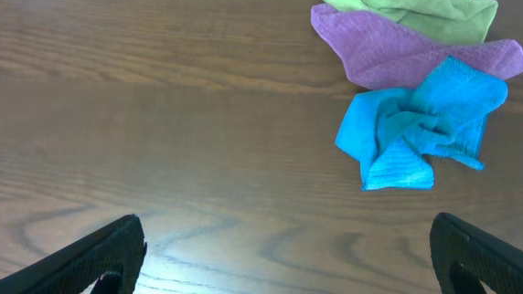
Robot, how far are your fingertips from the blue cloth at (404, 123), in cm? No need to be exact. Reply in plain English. Straight-line range from the fingertips to the blue cloth at (404, 123): 28 cm.
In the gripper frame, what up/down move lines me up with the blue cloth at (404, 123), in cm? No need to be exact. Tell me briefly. Move the gripper 7 cm down.
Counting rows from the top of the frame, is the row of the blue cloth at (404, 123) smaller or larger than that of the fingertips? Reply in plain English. The row number is smaller for the blue cloth at (404, 123).
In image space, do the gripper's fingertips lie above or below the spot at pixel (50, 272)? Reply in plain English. In the photo, the gripper's fingertips are above the spot at pixel (50, 272).
